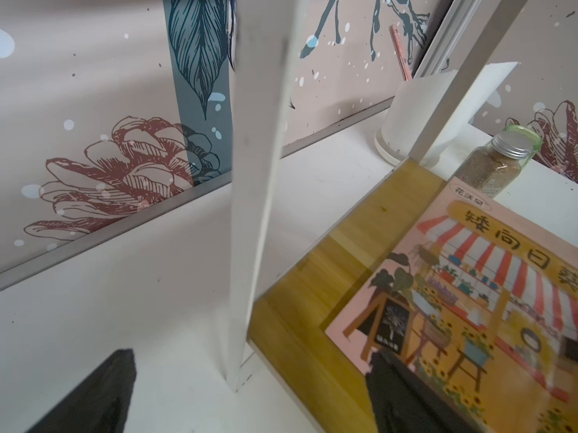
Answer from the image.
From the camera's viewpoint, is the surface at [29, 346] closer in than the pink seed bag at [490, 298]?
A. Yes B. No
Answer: B. No
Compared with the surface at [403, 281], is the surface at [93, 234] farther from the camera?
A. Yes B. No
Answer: A. Yes
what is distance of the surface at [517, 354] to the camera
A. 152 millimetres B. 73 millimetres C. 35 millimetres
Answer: A. 152 millimetres
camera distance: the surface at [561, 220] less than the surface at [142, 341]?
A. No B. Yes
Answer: A. No
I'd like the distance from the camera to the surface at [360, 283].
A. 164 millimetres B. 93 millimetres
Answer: A. 164 millimetres
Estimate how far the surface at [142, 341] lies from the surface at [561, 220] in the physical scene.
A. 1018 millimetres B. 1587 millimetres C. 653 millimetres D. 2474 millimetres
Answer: C. 653 millimetres
